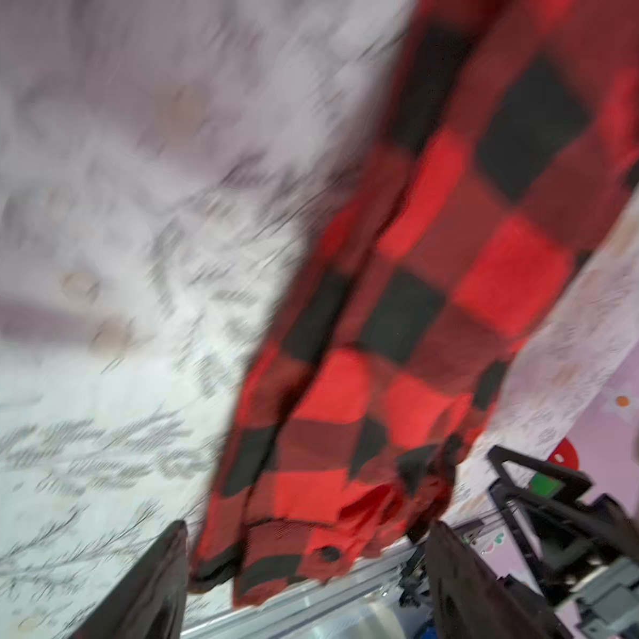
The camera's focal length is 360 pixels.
If the camera pans right, does the shirt located at (546, 94) leave the frame earlier or later than whatever is at the centre right now?
Answer:
Later
Which image direction, right or left, takes a centred tool away from the shirt located at (546, 94)?
Answer:
Left
